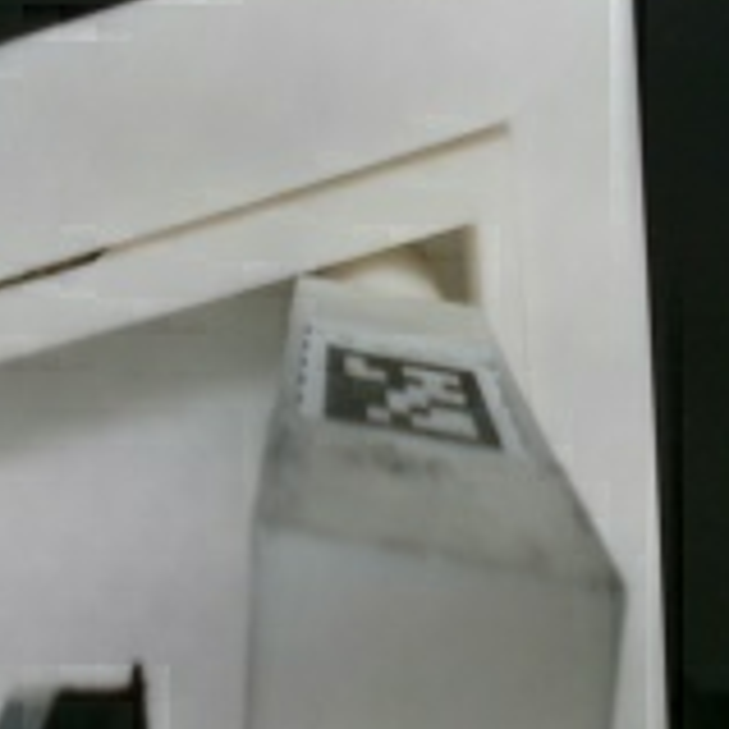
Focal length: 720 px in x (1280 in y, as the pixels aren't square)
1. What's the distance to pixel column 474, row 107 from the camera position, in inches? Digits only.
4.7
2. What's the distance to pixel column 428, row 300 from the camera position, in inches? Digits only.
5.0
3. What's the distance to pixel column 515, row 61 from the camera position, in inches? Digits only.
4.6
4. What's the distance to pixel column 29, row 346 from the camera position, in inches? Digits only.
4.8
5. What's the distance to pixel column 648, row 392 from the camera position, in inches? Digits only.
4.9
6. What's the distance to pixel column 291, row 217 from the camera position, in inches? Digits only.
4.7
